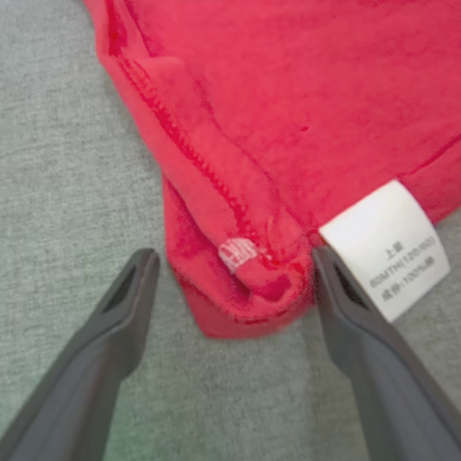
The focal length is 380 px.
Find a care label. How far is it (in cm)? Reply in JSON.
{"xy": [388, 247], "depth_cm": 9.6}
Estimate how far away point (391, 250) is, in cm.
9.6
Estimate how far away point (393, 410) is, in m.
0.061
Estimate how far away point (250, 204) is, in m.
0.100
